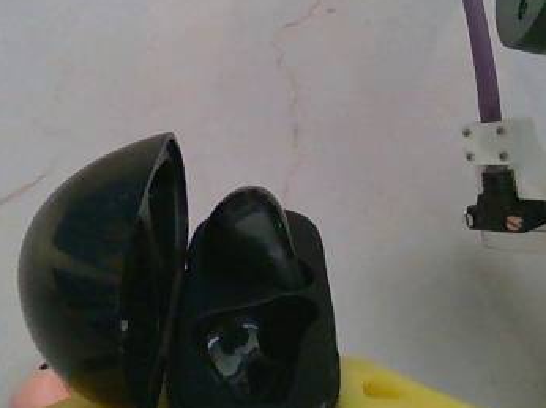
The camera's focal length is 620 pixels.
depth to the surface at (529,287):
28.6 centimeters
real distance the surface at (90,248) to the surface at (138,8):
30.9 centimeters
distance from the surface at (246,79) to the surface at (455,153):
11.9 centimeters
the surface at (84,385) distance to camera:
6.6 centimeters
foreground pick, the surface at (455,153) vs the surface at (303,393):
The surface at (303,393)
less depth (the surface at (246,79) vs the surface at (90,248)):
The surface at (90,248)
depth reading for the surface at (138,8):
34.7 centimeters
